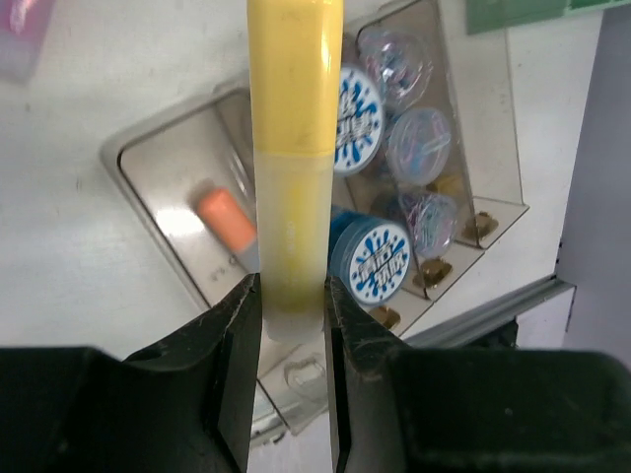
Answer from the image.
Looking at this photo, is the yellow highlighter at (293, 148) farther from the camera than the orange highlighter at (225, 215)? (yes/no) No
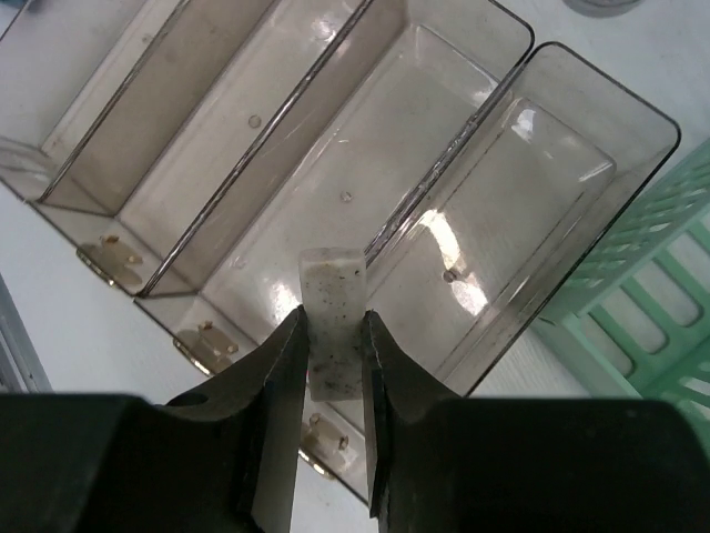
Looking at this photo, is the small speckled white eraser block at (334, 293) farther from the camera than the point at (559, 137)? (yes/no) No
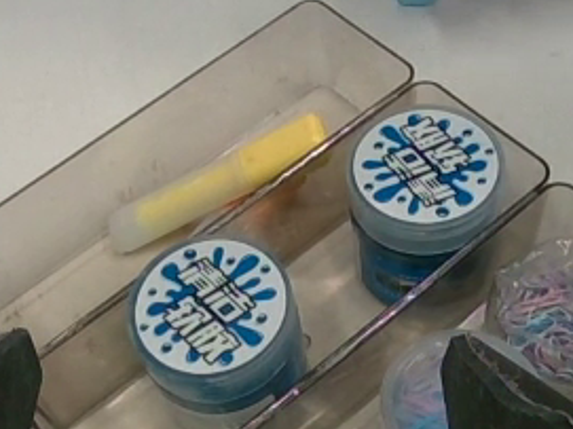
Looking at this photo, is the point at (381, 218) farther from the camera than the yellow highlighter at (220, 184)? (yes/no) No
